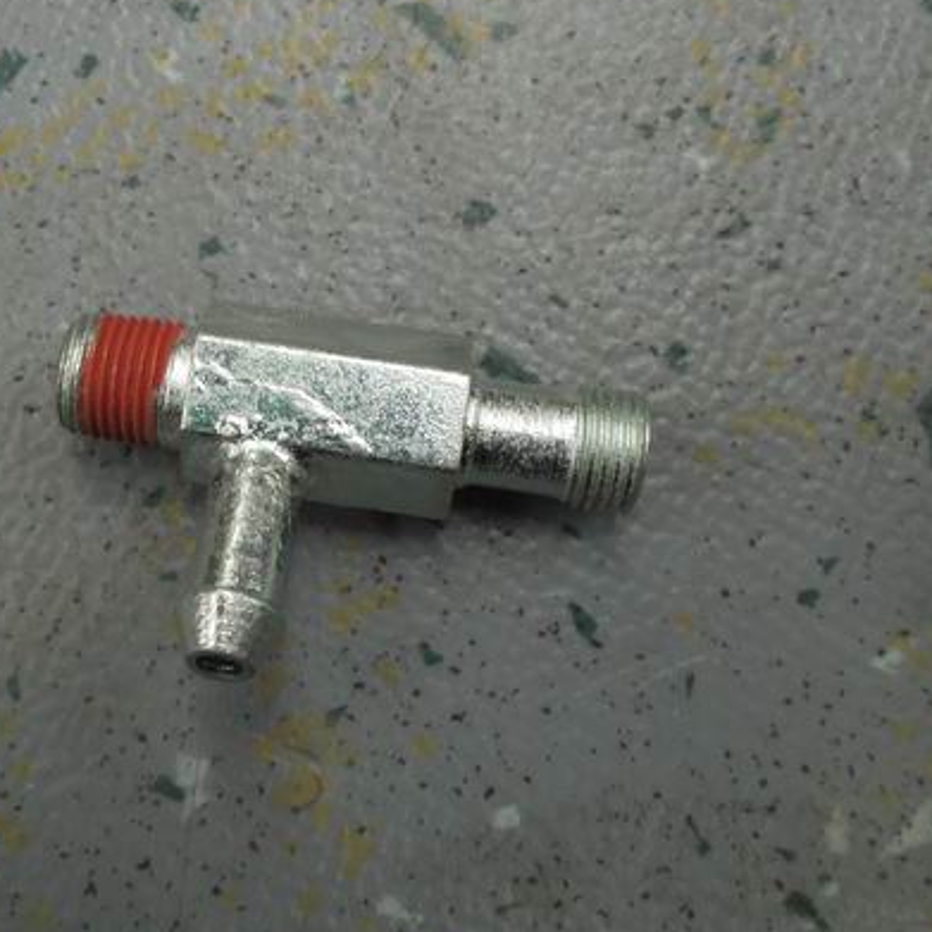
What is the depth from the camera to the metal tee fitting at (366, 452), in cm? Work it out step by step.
Edge pixels: (60, 418), (650, 418)
Real size across the view ≈ 4.6 cm
Size in pixels = 650 − 60 = 590 px
Focal length ≈ 1380 px
Depth = focal length × real size / size in pixels = 1380 × 4.6 / 590 = 10.8 cm
